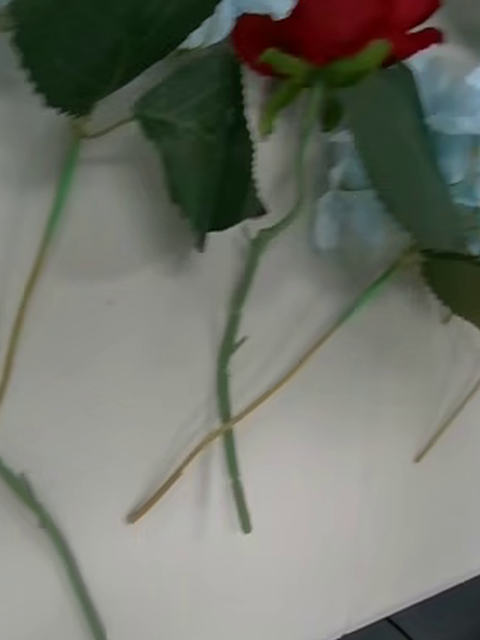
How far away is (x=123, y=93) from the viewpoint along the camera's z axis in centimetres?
30.9

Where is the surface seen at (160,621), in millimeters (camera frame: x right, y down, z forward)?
(-46, 175, 379)

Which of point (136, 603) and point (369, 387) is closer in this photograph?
point (136, 603)

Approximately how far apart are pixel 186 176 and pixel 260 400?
0.504 ft

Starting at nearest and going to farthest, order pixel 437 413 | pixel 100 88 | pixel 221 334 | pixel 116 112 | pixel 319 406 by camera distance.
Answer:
pixel 100 88 < pixel 116 112 < pixel 221 334 < pixel 319 406 < pixel 437 413

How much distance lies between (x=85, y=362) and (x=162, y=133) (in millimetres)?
114

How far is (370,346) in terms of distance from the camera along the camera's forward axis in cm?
43.6

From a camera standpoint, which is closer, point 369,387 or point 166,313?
point 166,313

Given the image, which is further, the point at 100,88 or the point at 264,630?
the point at 264,630

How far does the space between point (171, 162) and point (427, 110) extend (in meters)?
0.14

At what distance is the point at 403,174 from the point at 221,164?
83mm

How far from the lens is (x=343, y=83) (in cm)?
31.0

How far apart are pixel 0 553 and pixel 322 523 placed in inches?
8.40

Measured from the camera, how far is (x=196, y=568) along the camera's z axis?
0.39 meters

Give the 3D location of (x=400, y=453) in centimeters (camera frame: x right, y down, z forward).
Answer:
(11.2, 9.4, 47.4)

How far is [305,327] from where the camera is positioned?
0.40m

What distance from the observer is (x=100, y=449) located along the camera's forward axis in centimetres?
33.6

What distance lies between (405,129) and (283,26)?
0.237 feet

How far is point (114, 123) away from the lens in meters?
0.31

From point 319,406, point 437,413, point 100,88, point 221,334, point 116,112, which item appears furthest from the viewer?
point 437,413

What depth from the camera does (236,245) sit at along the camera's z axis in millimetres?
361

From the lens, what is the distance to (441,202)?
327 mm

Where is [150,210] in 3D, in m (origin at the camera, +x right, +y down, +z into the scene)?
(-0.043, -0.052, 0.329)
